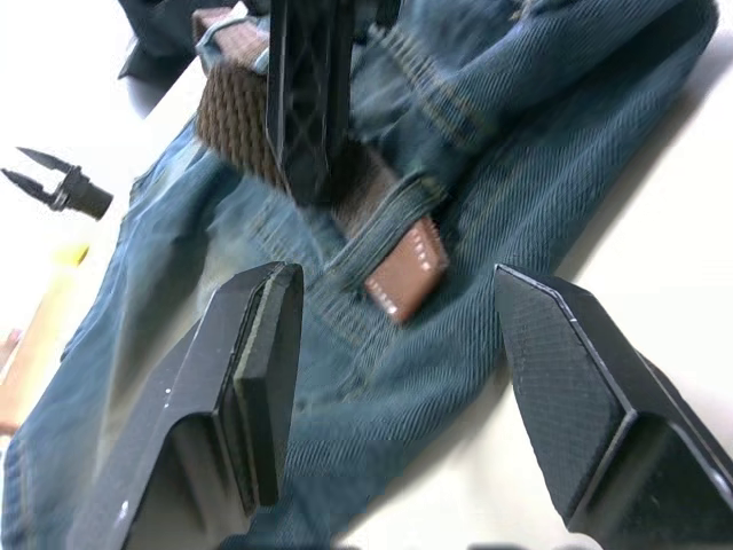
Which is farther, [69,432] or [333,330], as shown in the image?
[69,432]

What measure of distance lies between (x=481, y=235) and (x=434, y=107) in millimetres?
52

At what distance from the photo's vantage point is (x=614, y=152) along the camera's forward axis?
125 mm

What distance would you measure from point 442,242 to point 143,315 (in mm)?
208

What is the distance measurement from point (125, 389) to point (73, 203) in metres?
0.564

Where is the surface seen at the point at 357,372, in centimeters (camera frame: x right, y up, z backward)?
(-0.3, -3.5, -15.7)

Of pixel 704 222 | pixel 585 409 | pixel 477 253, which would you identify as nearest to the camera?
pixel 585 409

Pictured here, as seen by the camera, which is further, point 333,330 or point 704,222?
point 333,330

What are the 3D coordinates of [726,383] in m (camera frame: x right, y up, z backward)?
(0.064, -0.020, -0.078)

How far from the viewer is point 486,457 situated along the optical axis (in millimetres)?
117

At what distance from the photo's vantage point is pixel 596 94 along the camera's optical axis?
141 millimetres

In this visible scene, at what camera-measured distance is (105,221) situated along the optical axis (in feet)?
2.309

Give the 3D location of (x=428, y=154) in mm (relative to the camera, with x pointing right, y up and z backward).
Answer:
(23, 42, -161)

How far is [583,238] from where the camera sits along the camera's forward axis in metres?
0.126

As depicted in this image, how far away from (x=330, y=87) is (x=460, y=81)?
45 mm

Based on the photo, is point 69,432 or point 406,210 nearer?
point 406,210

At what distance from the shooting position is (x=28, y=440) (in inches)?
11.32

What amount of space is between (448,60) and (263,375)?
167 millimetres

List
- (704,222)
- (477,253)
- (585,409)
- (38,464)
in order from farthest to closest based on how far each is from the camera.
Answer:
(38,464) > (477,253) > (704,222) > (585,409)

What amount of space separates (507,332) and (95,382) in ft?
0.944

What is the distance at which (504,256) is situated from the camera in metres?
0.131

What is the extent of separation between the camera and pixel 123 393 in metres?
0.266

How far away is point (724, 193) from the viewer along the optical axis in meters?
0.108
